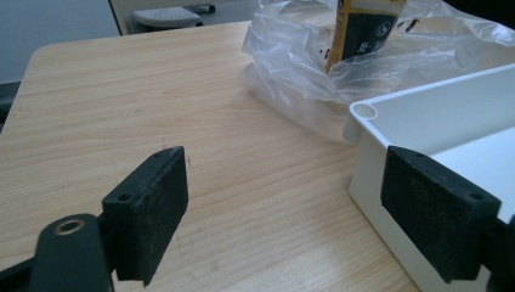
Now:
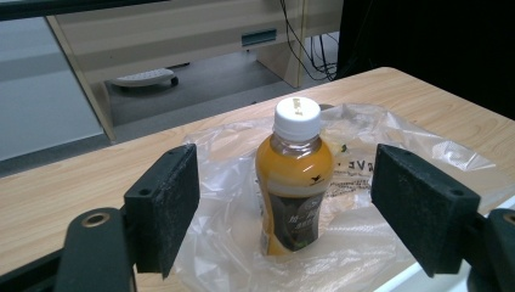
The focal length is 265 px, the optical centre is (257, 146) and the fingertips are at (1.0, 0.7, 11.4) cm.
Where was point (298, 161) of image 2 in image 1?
out of view
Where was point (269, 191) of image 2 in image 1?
[350, 11]
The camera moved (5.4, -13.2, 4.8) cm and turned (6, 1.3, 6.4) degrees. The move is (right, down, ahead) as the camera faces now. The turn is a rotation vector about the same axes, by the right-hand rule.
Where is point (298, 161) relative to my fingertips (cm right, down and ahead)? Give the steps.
In image 1: out of view, so can't triangulate
Depth by eye ≈ 17.4 cm
Right of the camera = (x - centre x) * depth / focal length = (298 - 257) * 17.4 / 265 = 2.7 cm
Down from the camera = (y - centre y) * depth / focal length = (161 - 146) * 17.4 / 265 = 1.0 cm
Offset = (right, down, depth) - fingertips = (2.7, 1.0, 17.4) - (1.0, 0.7, 11.4) = (1.7, 0.3, 6.0) cm
Is that point where the fingertips would close? no
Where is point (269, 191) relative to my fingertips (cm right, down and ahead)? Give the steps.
In image 1: (350, 11)
Lens distortion: small
Without the rotation = (350, 11) rotated by (-6, -1.3, -6.4) degrees = (326, 37)
Shift in y = 37 - 191 = -154 px
Pixels from centre = 37 - 146 = -109 px
Depth = (focal length * move down - pixels from centre * move ahead) / shift = (265 * (-13.2) - (-109) * 4.8) / (-154) = (-3498 - (-523.2)) / (-154) = -2974.8 / (-154) = 19.3 cm
Right of the camera = (x - centre x) * depth / focal length = (269 - 257) * 19.3 / 265 = 0.9 cm
Down from the camera = (y - centre y) * depth / focal length = (191 - 146) * 19.3 / 265 = 3.3 cm
Offset = (right, down, depth) - fingertips = (0.9, 3.3, 19.3) - (1.0, 0.7, 11.4) = (-0.1, 2.6, 7.9) cm
Is that point where the fingertips would close? no
